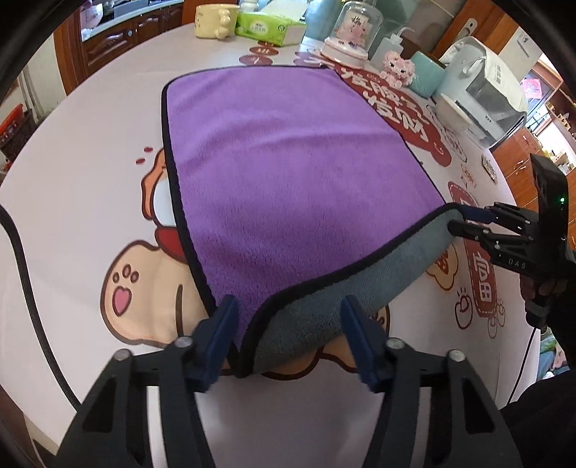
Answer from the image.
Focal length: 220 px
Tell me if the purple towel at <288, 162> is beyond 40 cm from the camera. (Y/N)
N.
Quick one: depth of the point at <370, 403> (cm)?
12.6 cm.
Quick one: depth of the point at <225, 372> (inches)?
4.5 in.
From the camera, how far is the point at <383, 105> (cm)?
31.0 cm.
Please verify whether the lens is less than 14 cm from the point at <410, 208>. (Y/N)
N.
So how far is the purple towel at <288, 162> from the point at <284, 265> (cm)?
9.2 cm.
